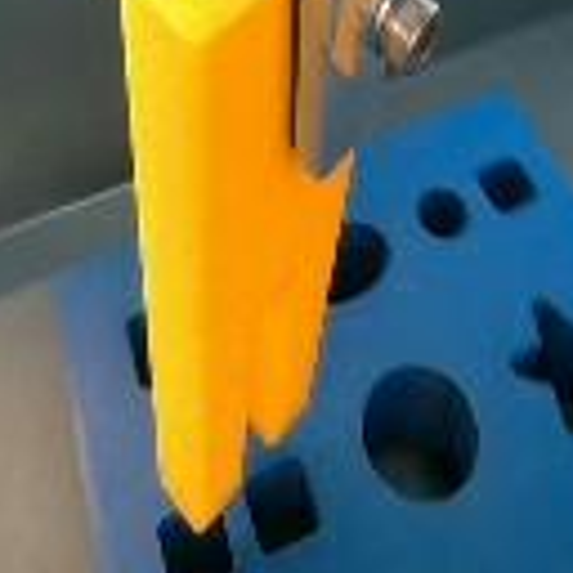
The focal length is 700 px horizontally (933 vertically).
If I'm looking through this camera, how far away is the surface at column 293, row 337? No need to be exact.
Approximately 20cm.

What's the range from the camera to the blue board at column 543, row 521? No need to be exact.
Approximately 25cm.

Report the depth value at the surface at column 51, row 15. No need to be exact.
Approximately 34cm.

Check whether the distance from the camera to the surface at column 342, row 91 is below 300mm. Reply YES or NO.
YES.

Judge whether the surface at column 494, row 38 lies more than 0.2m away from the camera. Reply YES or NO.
YES.

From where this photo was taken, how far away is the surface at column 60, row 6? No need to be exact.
Approximately 34cm.

